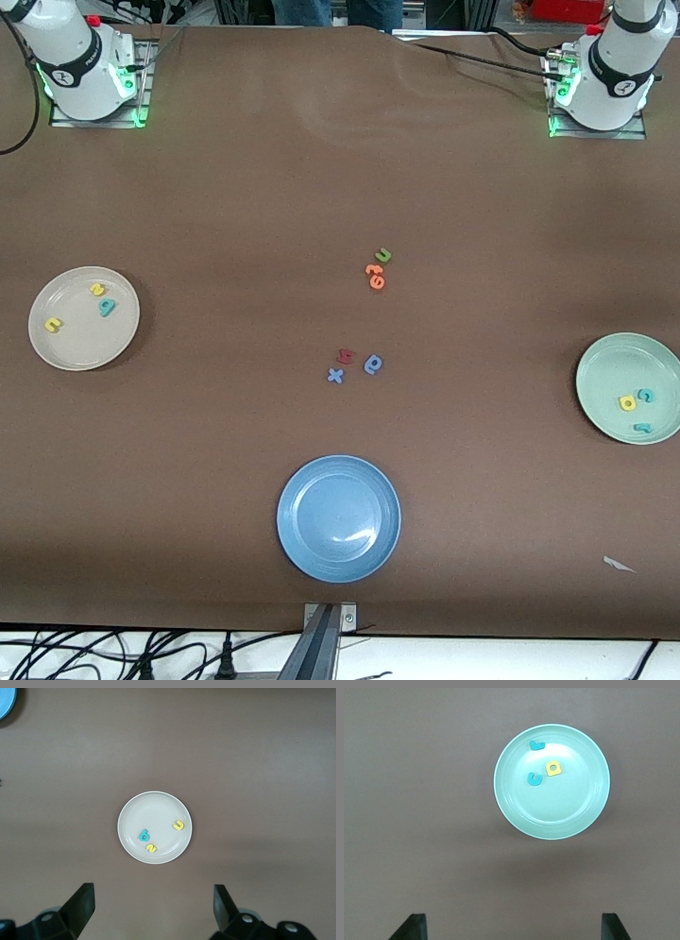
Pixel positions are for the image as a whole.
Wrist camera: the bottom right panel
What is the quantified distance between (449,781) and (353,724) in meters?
0.20

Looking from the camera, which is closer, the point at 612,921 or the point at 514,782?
the point at 612,921

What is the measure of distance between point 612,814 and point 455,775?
0.957 ft

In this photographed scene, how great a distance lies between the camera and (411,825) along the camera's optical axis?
1.858 feet

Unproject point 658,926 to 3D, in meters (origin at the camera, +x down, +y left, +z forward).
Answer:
(0.218, -0.282, 0.553)

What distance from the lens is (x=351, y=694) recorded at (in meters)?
0.53

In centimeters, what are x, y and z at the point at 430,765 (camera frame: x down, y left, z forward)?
(-8.8, 14.5, 54.2)

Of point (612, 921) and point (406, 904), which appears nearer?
point (612, 921)

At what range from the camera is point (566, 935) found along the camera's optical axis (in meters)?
0.57

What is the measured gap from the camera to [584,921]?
566 millimetres

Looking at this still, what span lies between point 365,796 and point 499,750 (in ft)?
0.86

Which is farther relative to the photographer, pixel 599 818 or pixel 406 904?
pixel 406 904

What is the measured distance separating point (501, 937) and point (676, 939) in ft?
1.11

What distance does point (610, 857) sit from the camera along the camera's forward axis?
539 millimetres

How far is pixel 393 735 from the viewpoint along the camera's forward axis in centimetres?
53.9

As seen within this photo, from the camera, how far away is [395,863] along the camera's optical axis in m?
0.58

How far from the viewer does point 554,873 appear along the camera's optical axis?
21.86 inches
